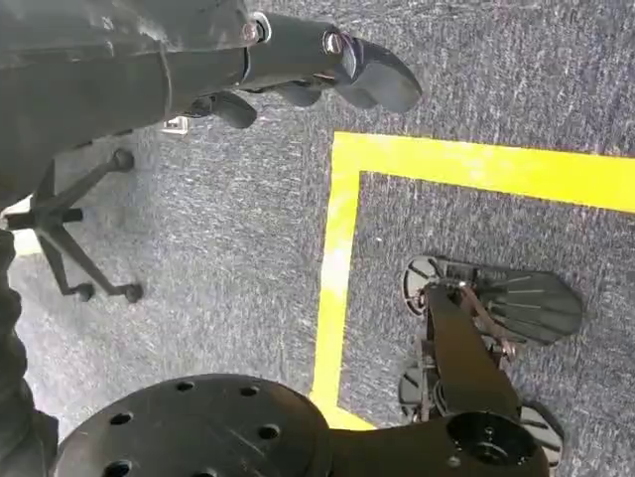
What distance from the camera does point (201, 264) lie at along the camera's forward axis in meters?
1.035

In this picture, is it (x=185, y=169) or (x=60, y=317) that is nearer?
(x=185, y=169)

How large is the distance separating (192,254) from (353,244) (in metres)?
0.475

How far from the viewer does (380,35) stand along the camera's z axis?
27.39 inches

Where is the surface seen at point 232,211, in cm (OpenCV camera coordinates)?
(-18.9, -6.1, 95.6)

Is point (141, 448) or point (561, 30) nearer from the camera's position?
point (141, 448)

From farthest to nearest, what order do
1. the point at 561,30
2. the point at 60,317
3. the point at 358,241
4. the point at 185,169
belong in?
the point at 60,317 → the point at 185,169 → the point at 358,241 → the point at 561,30

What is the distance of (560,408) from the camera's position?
0.575m

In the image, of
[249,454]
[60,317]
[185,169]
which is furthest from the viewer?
[60,317]

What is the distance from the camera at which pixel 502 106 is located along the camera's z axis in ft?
1.942

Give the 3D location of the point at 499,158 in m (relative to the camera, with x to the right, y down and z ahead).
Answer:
(0.252, -0.111, 0.600)

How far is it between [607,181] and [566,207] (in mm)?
53

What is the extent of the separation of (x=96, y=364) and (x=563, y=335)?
1.411 metres

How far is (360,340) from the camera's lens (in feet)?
2.515

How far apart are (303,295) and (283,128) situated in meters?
0.330

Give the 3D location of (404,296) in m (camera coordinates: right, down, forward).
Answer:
(0.138, 0.092, 0.689)

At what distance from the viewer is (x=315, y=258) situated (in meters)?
0.818

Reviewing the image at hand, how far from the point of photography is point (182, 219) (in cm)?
107.9

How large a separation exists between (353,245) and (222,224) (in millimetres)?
360

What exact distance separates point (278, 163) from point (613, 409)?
661 millimetres

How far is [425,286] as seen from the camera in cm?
61.8

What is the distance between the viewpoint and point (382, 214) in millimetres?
722

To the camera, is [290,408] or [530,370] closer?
[290,408]
